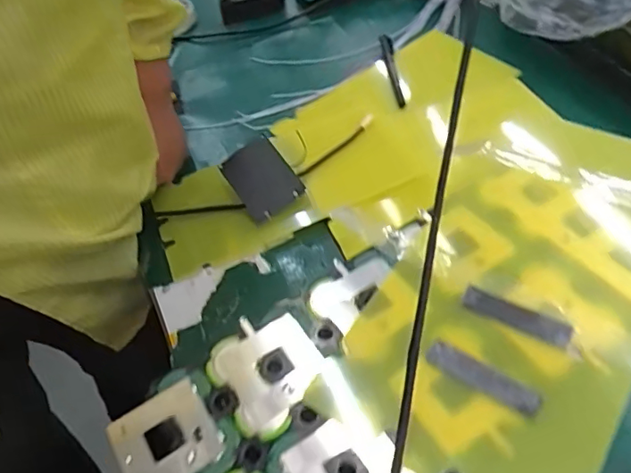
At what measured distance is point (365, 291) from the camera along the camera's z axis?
33.4cm

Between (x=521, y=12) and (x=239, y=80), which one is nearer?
(x=521, y=12)

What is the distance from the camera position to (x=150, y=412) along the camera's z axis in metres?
0.297

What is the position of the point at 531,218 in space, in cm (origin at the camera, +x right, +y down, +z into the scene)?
(13.8, -1.2, 35.6)

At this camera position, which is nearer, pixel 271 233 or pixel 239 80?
pixel 271 233

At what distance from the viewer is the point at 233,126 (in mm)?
662

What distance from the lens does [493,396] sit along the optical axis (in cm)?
28.7

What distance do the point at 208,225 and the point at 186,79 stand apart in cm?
25.8

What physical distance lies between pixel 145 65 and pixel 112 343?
0.288 metres

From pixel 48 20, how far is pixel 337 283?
0.837 ft

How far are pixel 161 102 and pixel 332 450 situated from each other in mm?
404

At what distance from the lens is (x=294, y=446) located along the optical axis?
28.1 centimetres

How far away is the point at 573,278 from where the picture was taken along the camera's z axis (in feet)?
1.060

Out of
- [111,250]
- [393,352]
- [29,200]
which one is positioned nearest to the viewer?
[393,352]

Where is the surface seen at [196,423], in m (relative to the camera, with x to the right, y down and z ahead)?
(-0.064, 0.100, 0.293)

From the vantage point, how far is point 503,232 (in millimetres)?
352

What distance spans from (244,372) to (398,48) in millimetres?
571

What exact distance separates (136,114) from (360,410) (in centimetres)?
32.4

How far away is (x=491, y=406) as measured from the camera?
28.3 centimetres

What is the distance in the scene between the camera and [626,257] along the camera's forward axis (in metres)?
0.326

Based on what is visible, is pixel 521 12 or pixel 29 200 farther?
pixel 521 12

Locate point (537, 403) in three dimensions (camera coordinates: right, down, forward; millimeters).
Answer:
(112, 84, 279)

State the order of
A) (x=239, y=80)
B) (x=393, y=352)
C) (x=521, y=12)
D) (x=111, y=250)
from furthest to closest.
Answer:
(x=239, y=80), (x=521, y=12), (x=111, y=250), (x=393, y=352)
